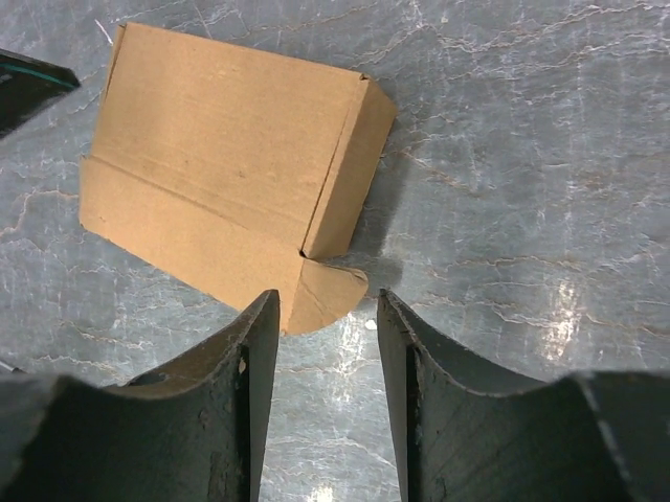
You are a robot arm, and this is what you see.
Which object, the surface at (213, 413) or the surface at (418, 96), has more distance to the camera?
the surface at (418, 96)

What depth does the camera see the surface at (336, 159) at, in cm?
roughly 19.7 cm

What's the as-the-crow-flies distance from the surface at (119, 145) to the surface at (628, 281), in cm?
roughly 29.5 cm

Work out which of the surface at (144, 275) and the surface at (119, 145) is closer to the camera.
the surface at (119, 145)

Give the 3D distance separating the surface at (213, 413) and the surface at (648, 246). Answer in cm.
roughly 21.1 cm

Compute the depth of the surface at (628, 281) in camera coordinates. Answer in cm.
roughly 19.4 cm

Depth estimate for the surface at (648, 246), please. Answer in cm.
roughly 19.1 cm

